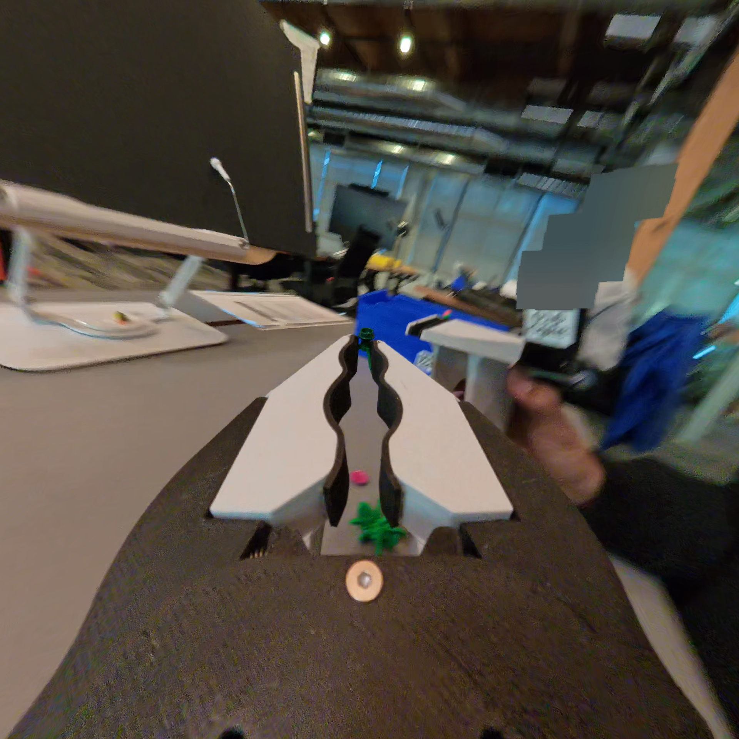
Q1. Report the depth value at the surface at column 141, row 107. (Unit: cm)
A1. Approx. 28.9 cm

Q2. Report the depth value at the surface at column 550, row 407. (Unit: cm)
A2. Approx. 20.8 cm

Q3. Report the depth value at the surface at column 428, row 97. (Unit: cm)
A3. Approx. 394.1 cm

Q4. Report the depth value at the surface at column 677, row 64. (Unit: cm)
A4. Approx. 221.8 cm

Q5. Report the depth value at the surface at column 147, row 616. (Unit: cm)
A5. Approx. 4.9 cm

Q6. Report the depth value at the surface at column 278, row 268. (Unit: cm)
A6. Approx. 275.0 cm

